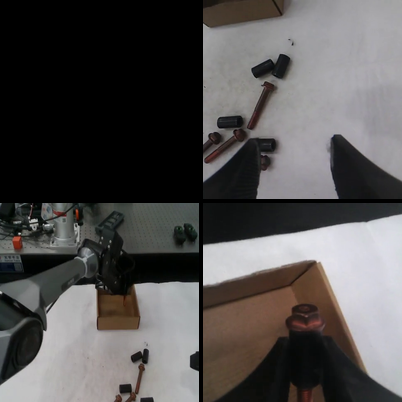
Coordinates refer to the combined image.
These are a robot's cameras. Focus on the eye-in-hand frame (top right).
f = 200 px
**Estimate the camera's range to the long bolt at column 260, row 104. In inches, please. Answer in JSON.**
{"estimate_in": 11.6}

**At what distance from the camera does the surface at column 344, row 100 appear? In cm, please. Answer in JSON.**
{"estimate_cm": 27.2}

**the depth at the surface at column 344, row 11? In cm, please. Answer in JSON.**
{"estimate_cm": 28.9}

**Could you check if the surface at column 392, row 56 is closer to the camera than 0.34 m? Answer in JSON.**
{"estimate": true}

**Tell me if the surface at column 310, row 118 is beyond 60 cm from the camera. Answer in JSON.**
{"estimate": false}

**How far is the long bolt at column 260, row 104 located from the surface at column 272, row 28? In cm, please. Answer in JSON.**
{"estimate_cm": 12.3}

